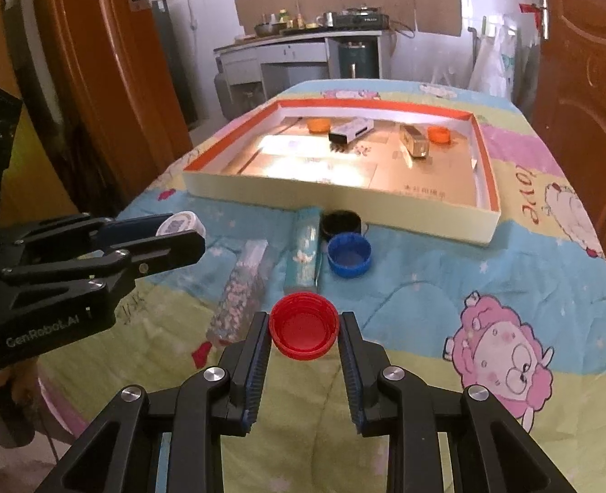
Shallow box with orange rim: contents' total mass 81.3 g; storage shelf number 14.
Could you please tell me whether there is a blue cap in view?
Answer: Yes, there is.
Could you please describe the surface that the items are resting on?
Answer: They are on a surface covered with a colourful cartoon-print cloth.
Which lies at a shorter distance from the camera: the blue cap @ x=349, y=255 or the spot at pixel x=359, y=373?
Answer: Looks like the spot at pixel x=359, y=373.
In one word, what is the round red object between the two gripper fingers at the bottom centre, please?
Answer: Cap
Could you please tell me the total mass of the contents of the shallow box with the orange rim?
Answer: The total mass of its contents is 81.3 g.
